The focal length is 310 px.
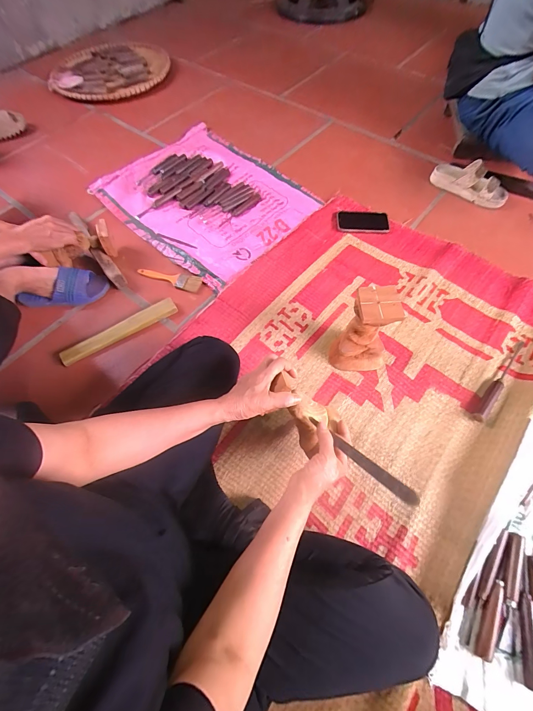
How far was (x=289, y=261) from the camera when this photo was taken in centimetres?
82.3

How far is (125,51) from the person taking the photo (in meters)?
1.106

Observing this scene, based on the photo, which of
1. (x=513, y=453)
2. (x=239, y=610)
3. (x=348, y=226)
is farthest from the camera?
(x=348, y=226)

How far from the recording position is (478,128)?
36.04 inches

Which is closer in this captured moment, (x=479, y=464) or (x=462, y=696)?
(x=462, y=696)

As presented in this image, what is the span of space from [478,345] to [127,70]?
1.466 meters

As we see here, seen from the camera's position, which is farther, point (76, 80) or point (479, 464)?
point (76, 80)

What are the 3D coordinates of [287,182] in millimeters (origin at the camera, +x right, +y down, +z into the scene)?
(66, -539, 958)

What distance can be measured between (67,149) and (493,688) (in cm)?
165.4

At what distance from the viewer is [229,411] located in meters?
0.462

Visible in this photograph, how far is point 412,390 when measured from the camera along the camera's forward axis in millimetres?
678

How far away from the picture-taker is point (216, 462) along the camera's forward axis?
61.7cm

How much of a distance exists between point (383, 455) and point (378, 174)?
853 millimetres

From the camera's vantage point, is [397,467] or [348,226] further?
[348,226]

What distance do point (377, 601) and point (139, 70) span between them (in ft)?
5.301

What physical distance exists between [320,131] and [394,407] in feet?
3.184

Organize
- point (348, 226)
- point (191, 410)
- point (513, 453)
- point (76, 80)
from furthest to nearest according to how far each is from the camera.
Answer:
point (76, 80) → point (348, 226) → point (513, 453) → point (191, 410)

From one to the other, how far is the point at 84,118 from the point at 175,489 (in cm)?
124.3

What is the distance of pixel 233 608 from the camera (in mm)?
349

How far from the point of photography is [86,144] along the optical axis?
1027mm

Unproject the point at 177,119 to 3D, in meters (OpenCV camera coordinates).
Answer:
(-0.298, -0.794, 1.037)

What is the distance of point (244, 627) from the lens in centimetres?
33.5

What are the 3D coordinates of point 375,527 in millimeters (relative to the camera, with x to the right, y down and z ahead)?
(198, 315, 564)
